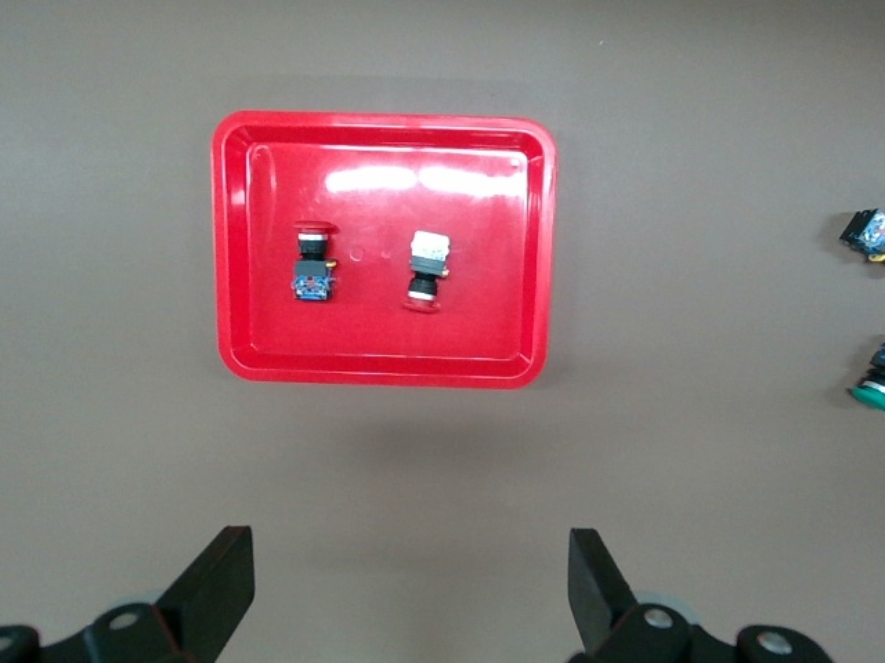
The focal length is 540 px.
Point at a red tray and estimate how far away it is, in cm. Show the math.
Location: (382, 354)
Edge pixels: (214, 244), (551, 254)
Size in pixels = sqrt((551 - 214)^2 + (254 - 244)^2) = 337 px
Physical size ≈ 33.3 cm
Depth = focal length * physical size / size in pixels = 540 * 33.3 / 337 = 53.4 cm
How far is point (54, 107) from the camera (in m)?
0.532
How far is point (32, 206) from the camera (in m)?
0.548
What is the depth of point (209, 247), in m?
0.554
